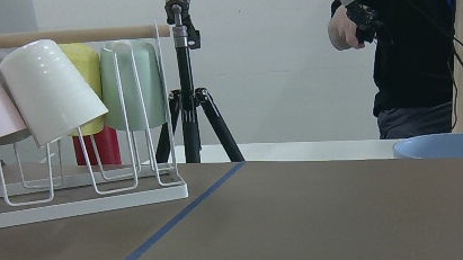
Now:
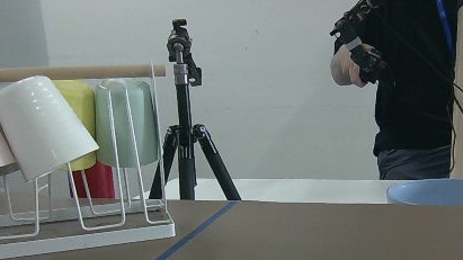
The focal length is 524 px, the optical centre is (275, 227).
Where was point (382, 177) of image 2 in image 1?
[383, 136]
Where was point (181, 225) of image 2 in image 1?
[194, 186]
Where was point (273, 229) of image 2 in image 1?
[284, 186]
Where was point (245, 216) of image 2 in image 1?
[254, 175]
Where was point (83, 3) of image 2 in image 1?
out of view
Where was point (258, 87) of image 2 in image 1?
[253, 51]
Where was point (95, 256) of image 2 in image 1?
[111, 218]
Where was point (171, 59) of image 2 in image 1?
[170, 21]
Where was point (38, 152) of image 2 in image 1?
[50, 116]
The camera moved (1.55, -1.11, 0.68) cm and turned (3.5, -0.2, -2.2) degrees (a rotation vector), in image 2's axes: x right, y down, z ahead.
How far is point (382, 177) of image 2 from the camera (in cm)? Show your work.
Same point in image 1: (383, 136)
Lens distortion: small
Without the rotation = (383, 136) rotated by (-3.5, 0.2, 2.2) degrees = (387, 173)
Parallax in x = 387 - 382 = 5 px, too small to triangulate
Depth ≈ 160.4 cm
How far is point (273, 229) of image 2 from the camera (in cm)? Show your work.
Same point in image 1: (284, 186)
Lens distortion: small
Without the rotation = (284, 186) rotated by (-3.5, 0.2, 2.2) degrees = (287, 218)
Parallax in x = 287 - 273 = 14 px
Pixels from centre = 287 - 275 = 12 px
Depth = (focal length × move right - pixels from centre × move ahead) / parallax = (524 × 1.55 - 12 × 0.68) / 14 = (812.2 - 8.16) / 14 = 804.04 / 14 = 57.4 cm
